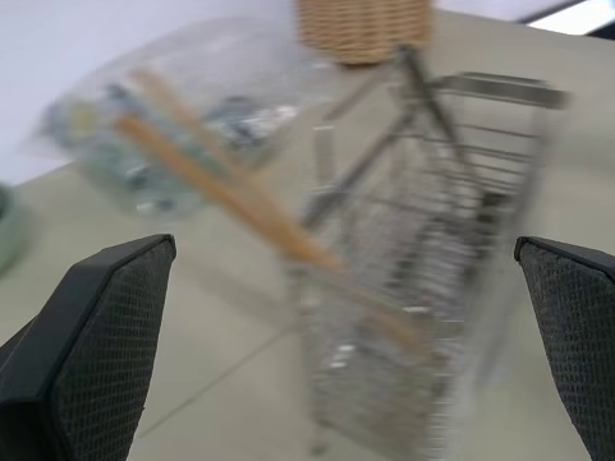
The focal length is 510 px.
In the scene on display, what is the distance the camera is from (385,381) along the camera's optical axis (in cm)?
25.5

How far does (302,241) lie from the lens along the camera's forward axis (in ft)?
0.715

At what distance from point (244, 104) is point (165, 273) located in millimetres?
487

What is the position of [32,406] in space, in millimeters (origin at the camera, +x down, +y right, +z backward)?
(20, -31, -56)

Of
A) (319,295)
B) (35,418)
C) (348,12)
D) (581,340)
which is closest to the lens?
(35,418)

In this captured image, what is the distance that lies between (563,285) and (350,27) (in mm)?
639

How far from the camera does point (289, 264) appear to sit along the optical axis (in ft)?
0.724

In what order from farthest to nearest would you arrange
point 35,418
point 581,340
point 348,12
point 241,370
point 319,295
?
point 348,12, point 241,370, point 319,295, point 581,340, point 35,418

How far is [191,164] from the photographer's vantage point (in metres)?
0.186

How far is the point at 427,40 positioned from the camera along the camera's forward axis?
71.3 centimetres

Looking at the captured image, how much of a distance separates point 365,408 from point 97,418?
0.747 feet

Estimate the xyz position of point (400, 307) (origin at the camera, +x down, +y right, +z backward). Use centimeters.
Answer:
(3.0, 3.6, -19.8)

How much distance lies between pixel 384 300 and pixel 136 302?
134 mm

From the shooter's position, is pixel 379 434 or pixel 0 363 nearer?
pixel 0 363

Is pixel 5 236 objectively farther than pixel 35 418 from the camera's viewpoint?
Yes

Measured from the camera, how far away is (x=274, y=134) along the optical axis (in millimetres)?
547

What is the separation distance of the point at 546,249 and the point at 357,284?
116 millimetres

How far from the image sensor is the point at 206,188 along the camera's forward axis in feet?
0.607

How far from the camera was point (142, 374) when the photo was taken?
0.084m

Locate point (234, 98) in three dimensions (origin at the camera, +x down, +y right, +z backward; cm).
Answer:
(-14.9, -8.2, -56.2)

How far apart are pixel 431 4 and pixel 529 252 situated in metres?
0.684

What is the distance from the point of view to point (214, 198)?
190 mm

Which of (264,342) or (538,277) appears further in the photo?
(264,342)
